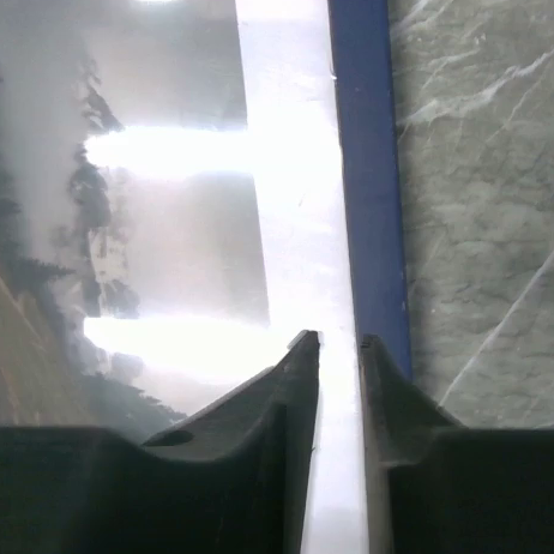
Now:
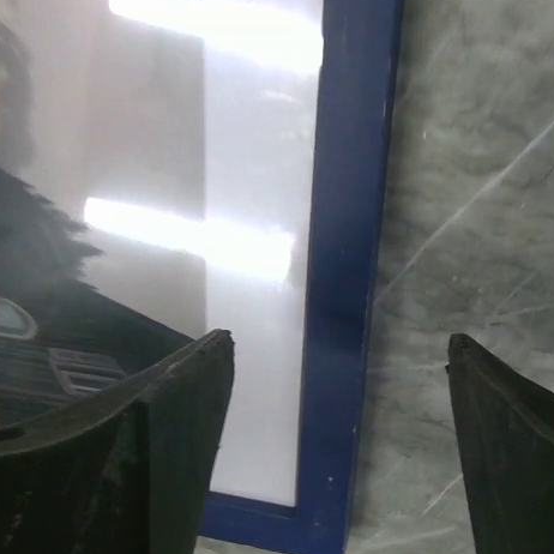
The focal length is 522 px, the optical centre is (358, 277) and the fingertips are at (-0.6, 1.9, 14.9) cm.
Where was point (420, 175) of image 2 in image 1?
[436, 339]
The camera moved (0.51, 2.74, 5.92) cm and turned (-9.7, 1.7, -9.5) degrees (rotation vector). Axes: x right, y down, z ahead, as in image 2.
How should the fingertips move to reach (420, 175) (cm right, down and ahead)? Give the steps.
In image 1: (436, 339)
Lens distortion: small
With the camera's turn undone = (436, 339) rotated by (9.7, -1.7, 9.5) degrees = (416, 261)
Disparity in y = 261 - 175 = 86 px
Pixels from centre = 261 - 277 = -16 px
Depth = (focal length * move down - pixels from centre * move ahead) / disparity = (522 * 2.74 - (-16) * 5.92) / 86 = (1430.28 - (-94.72)) / 86 = 1525 / 86 = 17.7 cm
Right of the camera = (x - centre x) * depth / focal length = (420 - 358) * 17.7 / 522 = 2.1 cm
Down from the camera = (y - centre y) * depth / focal length = (175 - 277) * 17.7 / 522 = -3.5 cm
From the fingertips = (right, down, depth) - fingertips = (2.1, -3.5, 17.7) - (-0.6, 1.9, 14.9) = (2.7, -5.4, 2.8) cm
If I closed now, would that point be between the fingertips? no
